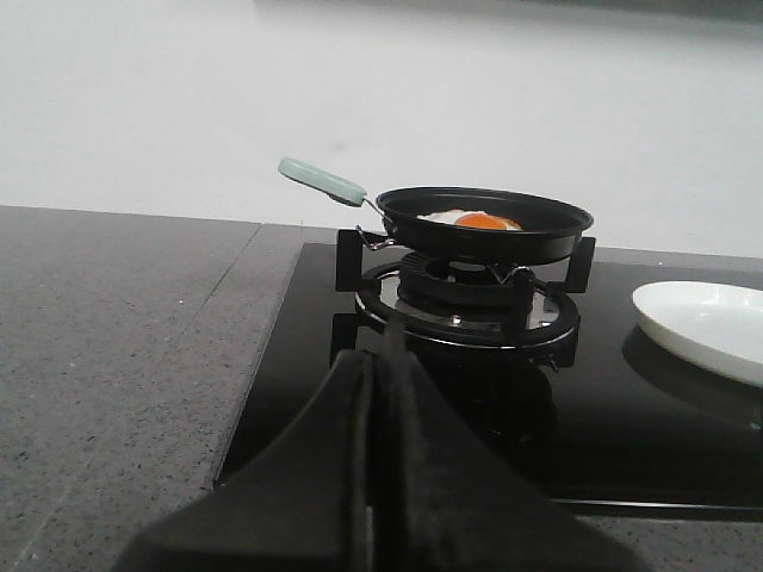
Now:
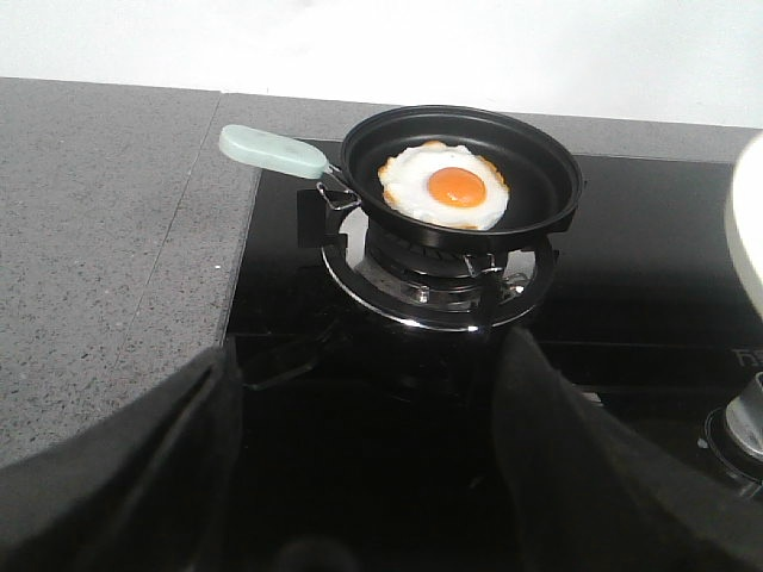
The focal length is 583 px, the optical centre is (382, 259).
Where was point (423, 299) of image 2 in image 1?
[455, 322]
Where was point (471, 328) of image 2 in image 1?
[504, 347]
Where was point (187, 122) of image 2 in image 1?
[231, 236]
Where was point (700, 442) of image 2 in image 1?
[752, 426]
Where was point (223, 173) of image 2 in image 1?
[263, 262]
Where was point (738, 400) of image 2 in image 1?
out of view
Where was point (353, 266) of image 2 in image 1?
[387, 303]
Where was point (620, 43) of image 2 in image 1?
[607, 180]
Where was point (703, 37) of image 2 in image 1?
[679, 175]
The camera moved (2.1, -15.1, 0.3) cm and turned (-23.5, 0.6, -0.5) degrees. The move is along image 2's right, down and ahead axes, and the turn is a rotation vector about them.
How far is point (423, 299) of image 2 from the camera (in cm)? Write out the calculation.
Same point in image 1: (455, 322)
Lens distortion: small
Corrected for the turn = (455, 322) rotated by (23.5, -0.6, 0.5) degrees = (452, 78)
Parallax in y = 78 - 299 = -221 px
Pixels from centre = 78 - 259 = -181 px
Depth = (focal length * move down - pixels from centre * move ahead) / parallax = (583 * (-15.1) - (-181) * 0.3) / (-221) = (-8803.3 - (-54.3)) / (-221) = -8749 / (-221) = 39.6 cm
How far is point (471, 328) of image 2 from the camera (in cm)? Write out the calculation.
Same point in image 1: (504, 347)
Lens distortion: small
Corrected for the turn = (504, 347) rotated by (23.5, -0.6, 0.5) degrees = (501, 105)
Parallax in y = 105 - 328 = -223 px
Pixels from centre = 105 - 259 = -154 px
Depth = (focal length * move down - pixels from centre * move ahead) / parallax = (583 * (-15.1) - (-154) * 0.3) / (-223) = (-8803.3 - (-46.2)) / (-223) = -8757.1 / (-223) = 39.3 cm
